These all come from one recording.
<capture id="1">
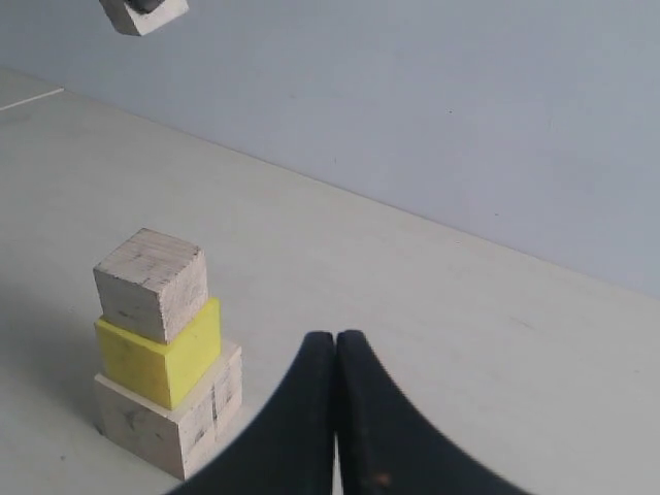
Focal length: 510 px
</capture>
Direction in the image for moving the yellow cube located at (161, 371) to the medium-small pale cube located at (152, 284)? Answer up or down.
up
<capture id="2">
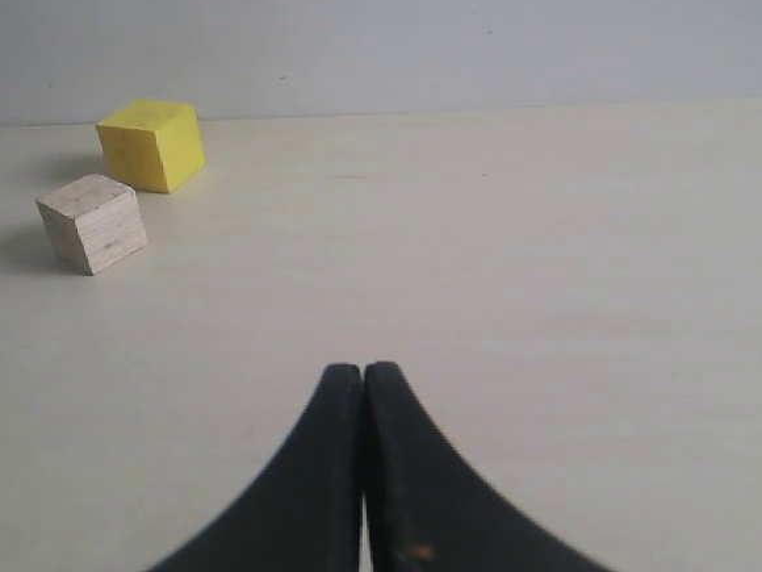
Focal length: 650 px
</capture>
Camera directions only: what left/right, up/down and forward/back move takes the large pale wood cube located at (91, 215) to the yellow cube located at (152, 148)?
15 mm to the right, then 60 mm up, then 91 mm forward
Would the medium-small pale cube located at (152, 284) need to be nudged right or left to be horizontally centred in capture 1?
right
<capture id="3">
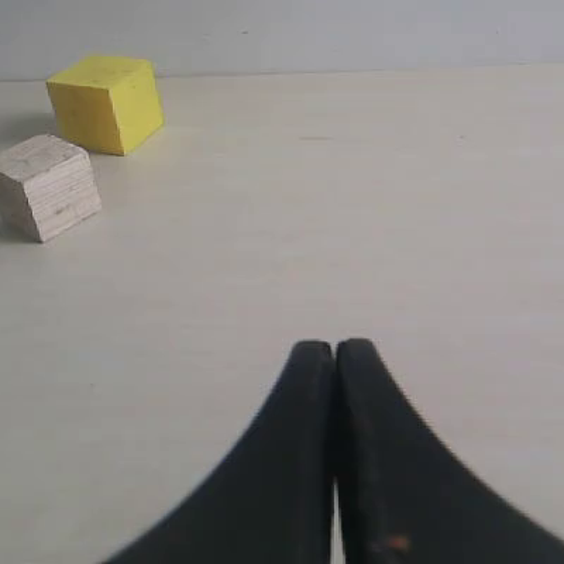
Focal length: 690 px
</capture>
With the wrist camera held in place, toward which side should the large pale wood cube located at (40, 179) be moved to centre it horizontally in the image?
right
